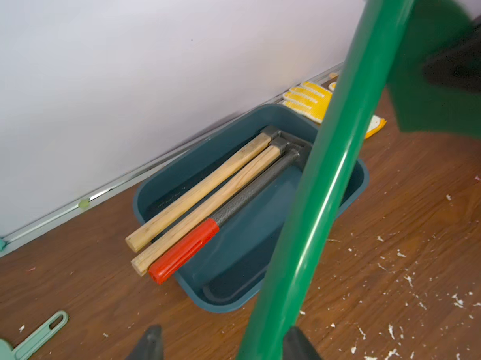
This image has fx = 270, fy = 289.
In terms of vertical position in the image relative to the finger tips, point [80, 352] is further down.
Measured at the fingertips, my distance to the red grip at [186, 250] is 266 mm.
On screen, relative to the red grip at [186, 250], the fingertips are lower.
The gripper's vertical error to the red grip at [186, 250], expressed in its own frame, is 149 mm down.
